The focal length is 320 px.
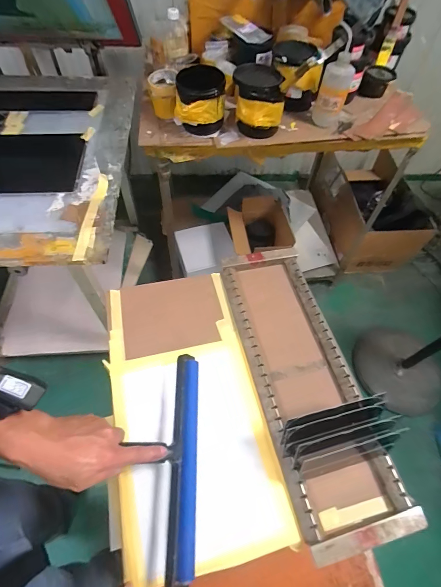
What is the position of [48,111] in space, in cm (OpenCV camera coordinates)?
(-46.5, -49.4, 85.8)

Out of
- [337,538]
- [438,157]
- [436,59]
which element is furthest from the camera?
[438,157]

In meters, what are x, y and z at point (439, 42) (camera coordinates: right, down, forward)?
(0.992, -1.137, 1.432)

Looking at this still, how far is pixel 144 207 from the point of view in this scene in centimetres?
201.5

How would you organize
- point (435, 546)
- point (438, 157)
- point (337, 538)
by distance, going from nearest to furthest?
point (337, 538) → point (435, 546) → point (438, 157)

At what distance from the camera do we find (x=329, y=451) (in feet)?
1.59

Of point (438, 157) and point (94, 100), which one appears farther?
point (438, 157)

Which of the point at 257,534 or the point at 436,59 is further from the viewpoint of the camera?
the point at 436,59

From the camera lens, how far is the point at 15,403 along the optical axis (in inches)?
13.40

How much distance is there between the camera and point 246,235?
4.996 feet

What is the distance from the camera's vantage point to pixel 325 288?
5.365ft

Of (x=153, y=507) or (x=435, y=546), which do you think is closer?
(x=153, y=507)

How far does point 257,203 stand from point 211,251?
0.32 metres

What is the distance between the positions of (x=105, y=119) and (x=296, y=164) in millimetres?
1450

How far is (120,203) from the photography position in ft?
5.13

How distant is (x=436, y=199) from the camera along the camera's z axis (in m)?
2.17

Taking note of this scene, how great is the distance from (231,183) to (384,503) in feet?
5.54

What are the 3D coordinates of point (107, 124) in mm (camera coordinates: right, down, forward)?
(-298, -446, 837)

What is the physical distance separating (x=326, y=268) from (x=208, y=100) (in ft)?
3.26

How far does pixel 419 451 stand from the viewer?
3.891ft

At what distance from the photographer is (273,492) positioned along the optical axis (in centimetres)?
48.6

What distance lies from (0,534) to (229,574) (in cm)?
44.1

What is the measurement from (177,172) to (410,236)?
1.35 m
